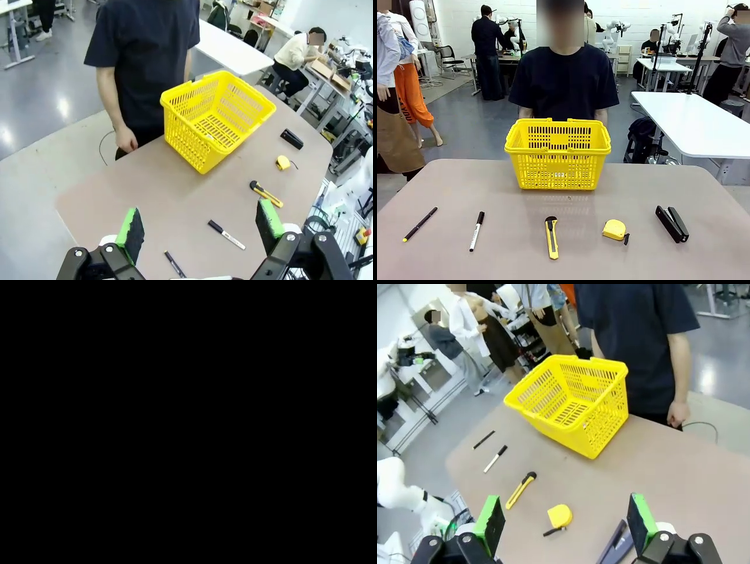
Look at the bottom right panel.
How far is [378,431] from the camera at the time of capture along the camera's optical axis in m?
3.327

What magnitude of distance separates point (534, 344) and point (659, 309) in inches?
105.24

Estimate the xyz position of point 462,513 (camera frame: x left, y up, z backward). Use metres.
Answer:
(0.454, -0.399, -0.928)

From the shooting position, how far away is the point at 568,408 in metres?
0.888

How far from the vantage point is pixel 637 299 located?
60.1 cm

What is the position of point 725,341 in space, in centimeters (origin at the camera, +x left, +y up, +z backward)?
(-184.7, 95.5, -209.9)

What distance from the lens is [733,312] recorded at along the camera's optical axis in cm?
239.7

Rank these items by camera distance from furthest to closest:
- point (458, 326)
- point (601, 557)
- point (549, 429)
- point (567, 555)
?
point (458, 326) > point (549, 429) > point (567, 555) > point (601, 557)

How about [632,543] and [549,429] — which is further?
[549,429]

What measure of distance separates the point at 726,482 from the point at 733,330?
270.9cm

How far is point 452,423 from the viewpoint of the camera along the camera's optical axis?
342.0 centimetres

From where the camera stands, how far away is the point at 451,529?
2.892ft

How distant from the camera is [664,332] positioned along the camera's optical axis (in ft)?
2.194

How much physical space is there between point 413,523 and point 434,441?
145.7 centimetres

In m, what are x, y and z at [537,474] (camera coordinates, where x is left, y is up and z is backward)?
(0.084, -0.163, -0.737)

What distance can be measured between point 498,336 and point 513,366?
36.7cm

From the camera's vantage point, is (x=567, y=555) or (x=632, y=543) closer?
(x=632, y=543)

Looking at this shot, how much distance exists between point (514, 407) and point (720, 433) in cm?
153.9

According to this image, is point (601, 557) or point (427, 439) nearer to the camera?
point (601, 557)

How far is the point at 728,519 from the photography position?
1.281 feet

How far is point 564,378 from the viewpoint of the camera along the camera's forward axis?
0.863 m

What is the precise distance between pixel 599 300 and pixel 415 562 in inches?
30.41

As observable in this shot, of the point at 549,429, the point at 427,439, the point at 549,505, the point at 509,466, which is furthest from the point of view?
the point at 427,439
